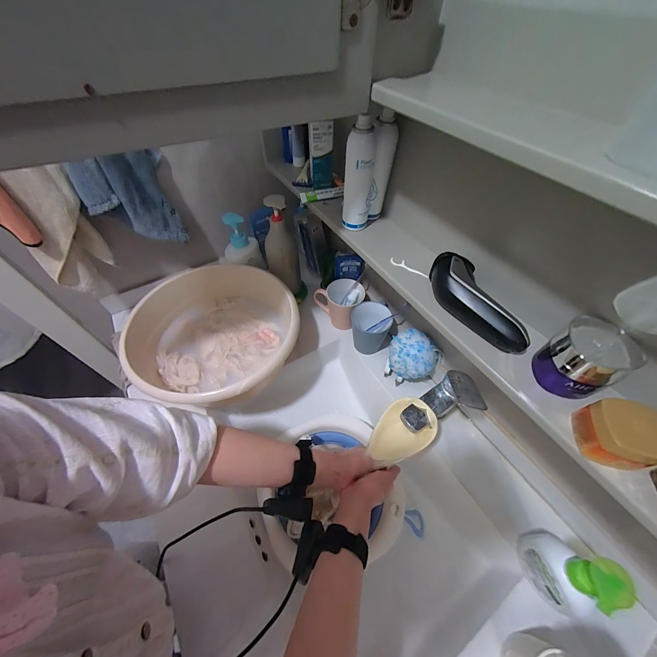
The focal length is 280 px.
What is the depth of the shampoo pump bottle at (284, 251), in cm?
66.6
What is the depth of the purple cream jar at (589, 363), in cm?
30.3
